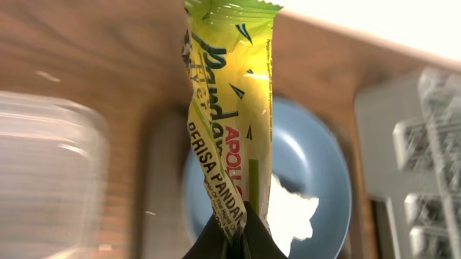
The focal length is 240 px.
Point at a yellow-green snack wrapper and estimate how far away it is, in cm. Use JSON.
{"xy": [230, 108], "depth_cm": 7.8}
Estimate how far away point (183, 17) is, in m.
0.308
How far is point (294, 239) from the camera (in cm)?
28.3
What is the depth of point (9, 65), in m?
0.223
